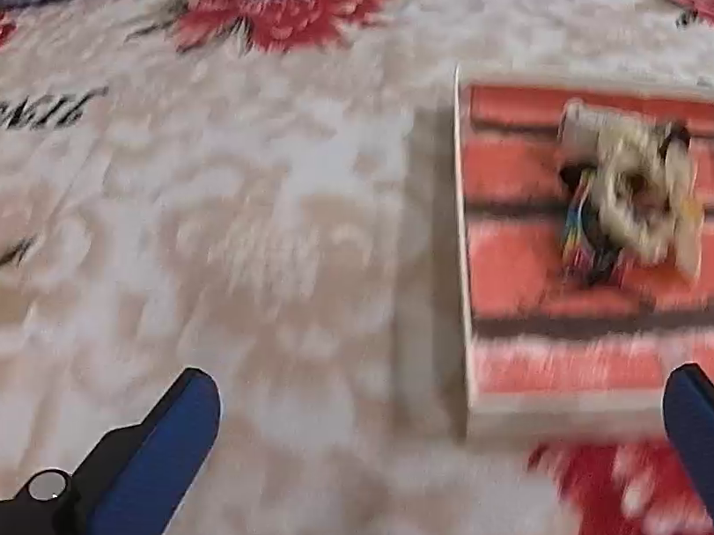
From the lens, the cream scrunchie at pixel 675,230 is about 9.4 inches away.
